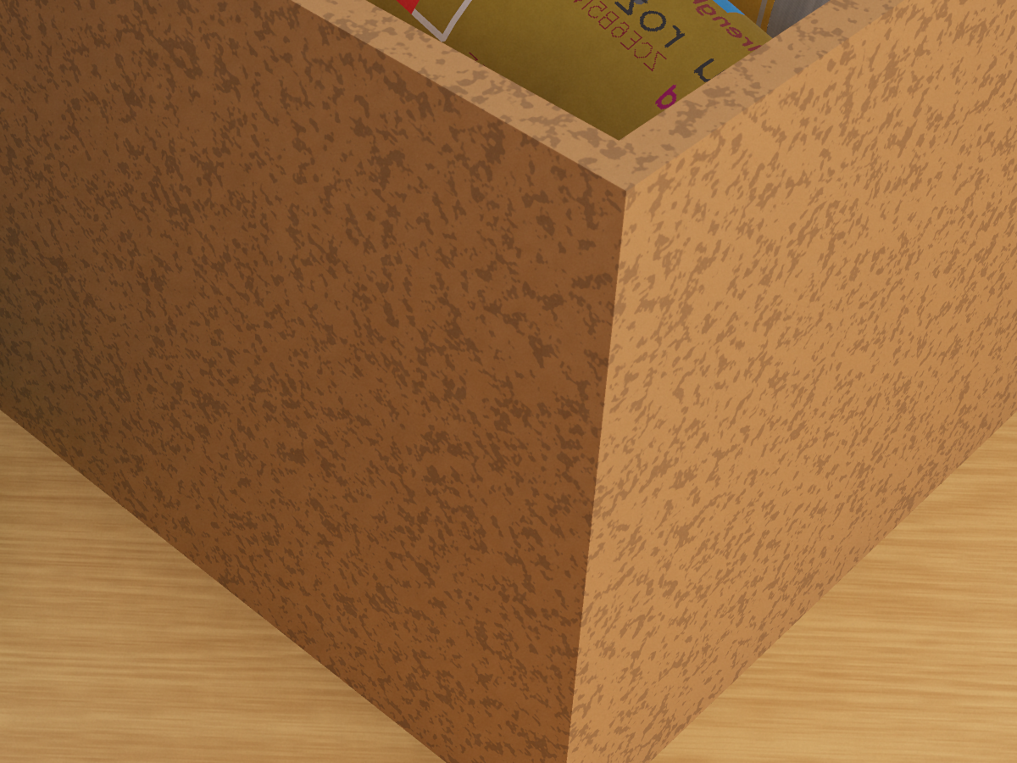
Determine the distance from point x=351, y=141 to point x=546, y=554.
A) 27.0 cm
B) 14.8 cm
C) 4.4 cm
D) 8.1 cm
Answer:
D
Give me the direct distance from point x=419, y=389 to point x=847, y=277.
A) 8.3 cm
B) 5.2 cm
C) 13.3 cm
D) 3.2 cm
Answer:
A
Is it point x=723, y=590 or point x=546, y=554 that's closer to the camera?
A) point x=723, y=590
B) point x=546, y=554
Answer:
B
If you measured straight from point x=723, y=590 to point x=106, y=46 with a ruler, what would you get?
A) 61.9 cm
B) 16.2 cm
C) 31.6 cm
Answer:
B
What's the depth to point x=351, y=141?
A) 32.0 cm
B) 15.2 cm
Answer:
A
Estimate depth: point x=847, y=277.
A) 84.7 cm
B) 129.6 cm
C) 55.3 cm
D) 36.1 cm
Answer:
D
